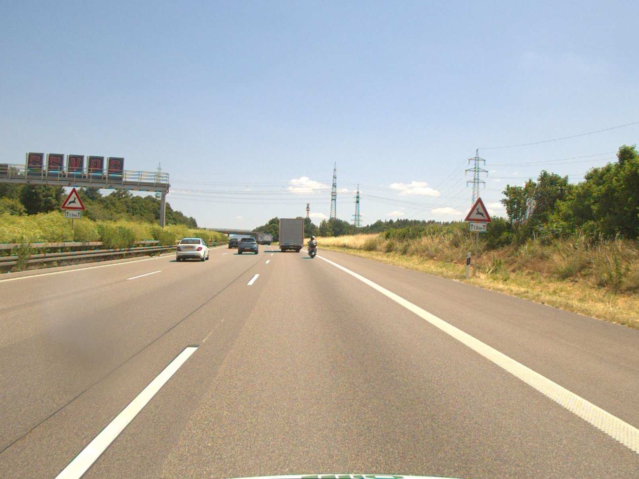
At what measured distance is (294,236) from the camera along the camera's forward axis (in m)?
68.6

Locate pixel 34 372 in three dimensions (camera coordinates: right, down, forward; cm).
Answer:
(-321, 143, 728)

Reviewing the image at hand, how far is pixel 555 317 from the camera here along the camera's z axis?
12888mm

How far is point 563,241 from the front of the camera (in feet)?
88.8

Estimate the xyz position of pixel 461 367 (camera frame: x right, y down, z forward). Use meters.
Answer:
(1.69, 1.45, 7.68)

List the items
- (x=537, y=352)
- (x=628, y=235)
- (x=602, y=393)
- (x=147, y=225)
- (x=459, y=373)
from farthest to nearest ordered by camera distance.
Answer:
1. (x=147, y=225)
2. (x=628, y=235)
3. (x=537, y=352)
4. (x=459, y=373)
5. (x=602, y=393)

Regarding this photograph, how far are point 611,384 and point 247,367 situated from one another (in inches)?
159

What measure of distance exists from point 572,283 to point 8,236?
20.6 metres

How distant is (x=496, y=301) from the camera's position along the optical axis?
15.8 metres

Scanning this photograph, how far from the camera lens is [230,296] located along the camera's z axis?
54.6 feet

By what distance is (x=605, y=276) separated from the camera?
19873 mm

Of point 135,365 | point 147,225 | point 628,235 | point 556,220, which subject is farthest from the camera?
point 147,225

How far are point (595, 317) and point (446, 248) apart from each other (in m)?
26.9

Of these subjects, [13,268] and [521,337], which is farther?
[13,268]

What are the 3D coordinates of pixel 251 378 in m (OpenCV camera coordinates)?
(-0.74, 1.44, 7.02)

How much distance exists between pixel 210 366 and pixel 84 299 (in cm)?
910

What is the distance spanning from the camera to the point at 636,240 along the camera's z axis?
71.1ft

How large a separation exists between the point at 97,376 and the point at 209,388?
1.43 meters

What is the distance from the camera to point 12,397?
6.10m

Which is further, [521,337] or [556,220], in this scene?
[556,220]

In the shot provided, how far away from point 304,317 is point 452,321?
9.14ft

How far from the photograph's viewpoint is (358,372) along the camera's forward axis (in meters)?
7.42

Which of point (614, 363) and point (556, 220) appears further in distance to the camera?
point (556, 220)
